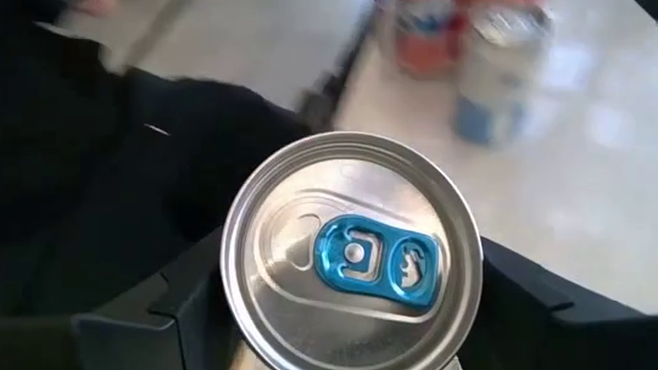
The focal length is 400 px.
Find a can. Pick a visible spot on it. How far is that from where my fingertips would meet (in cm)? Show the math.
Where the fingertips would meet: pixel (340, 238), depth ≈ 10.9 cm
Can: pixel (350, 264), depth ≈ 7.7 cm
Forward = object depth − fingertip depth = 7.7 − 10.9 = -3.2 cm
Right of the fingertips ≈ -0.1 cm
Down from the fingertips ≈ 0.0 cm
Distance = √(forward² + right² + down²) = √((-3.2)² + (-0.1)² + 0.0²) = 3.2 cm
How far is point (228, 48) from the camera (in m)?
1.997
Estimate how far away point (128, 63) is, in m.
2.103
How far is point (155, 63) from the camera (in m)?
2.052
